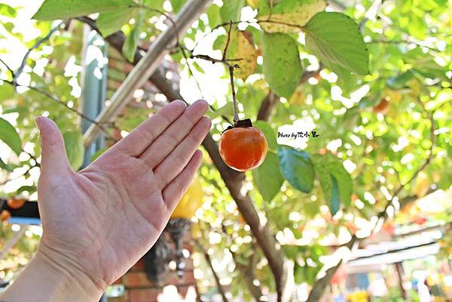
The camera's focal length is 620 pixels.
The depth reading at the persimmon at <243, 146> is 65.9 cm.
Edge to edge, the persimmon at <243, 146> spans 5.3 cm.
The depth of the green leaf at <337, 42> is 70.0 cm.
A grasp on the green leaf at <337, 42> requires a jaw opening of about 5.8 cm.
